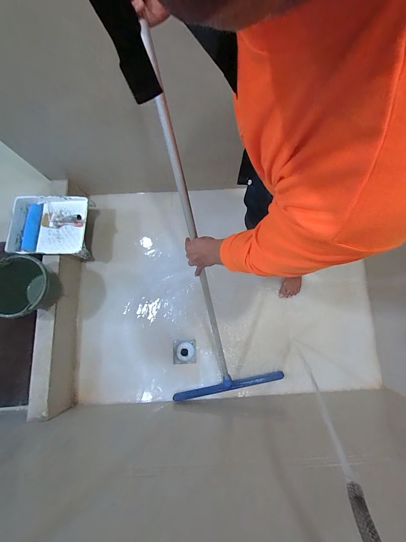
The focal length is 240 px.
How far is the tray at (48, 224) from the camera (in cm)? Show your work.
Edge pixels: (5, 250), (90, 251)
True size ≈ 42.6 cm
Size in the image = √((90 - 5)² + (251 - 250)²) = 85 px
Distance from the camera = focal length · true size / size in the image = 240 · 42.6 / 85 = 120.3 cm
